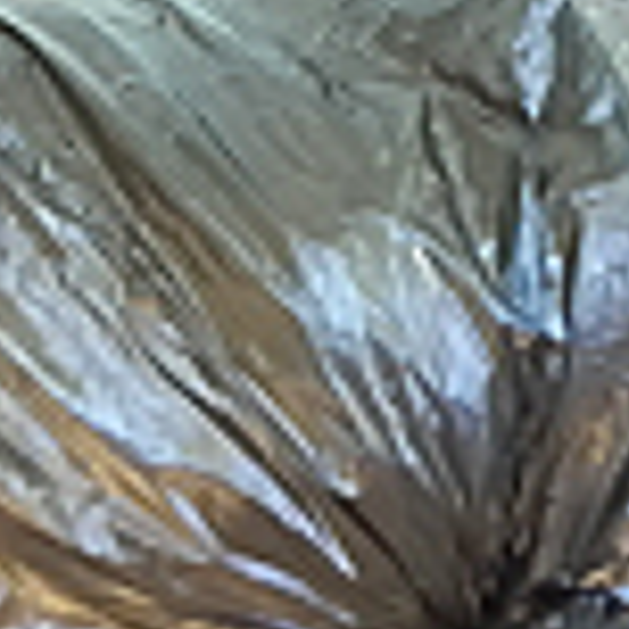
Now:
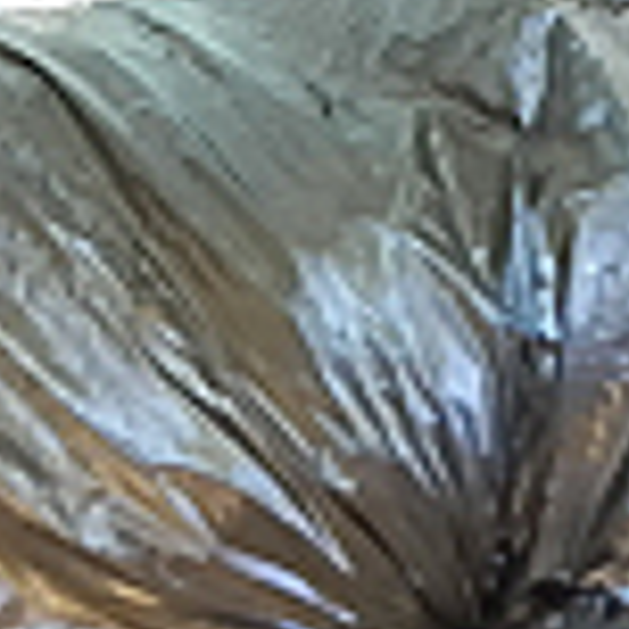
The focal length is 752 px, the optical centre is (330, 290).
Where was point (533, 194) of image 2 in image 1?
[541, 188]
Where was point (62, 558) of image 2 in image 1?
[58, 559]
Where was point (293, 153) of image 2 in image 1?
[295, 134]
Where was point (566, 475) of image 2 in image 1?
[570, 478]
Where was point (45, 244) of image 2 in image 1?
[35, 231]
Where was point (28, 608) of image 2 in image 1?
[25, 608]
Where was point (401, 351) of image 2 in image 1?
[408, 351]
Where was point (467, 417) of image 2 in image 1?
[473, 419]
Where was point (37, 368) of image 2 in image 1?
[30, 365]
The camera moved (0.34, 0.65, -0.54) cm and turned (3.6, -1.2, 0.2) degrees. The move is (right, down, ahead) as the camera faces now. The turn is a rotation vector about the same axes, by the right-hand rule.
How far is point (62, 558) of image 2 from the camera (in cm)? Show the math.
In image 1: (58, 559)
Lens distortion: small
Corrected for the turn = (58, 559) rotated by (-3.6, 1.2, -0.2) degrees = (70, 612)
Shift in y = 612 - 558 = 54 px
Pixels from centre = 612 - 290 = 322 px
Depth = (focal length × move down - pixels from centre × move ahead) / shift = (752 × 0.65 - 322 × (-0.54)) / 54 = (488.8 - (-173.88)) / 54 = 662.68 / 54 = 12.3 cm
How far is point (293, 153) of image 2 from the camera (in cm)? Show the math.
In image 1: (295, 134)
Lens distortion: small
Corrected for the turn = (295, 134) rotated by (-3.6, 1.2, -0.2) degrees = (311, 183)
Shift in y = 183 - 153 = 30 px
Pixels from centre = 183 - 290 = -107 px
Depth = (focal length × move down - pixels from centre × move ahead) / shift = (752 × 0.65 - (-107) × (-0.54)) / 30 = (488.8 - 57.78) / 30 = 431.02 / 30 = 14.4 cm
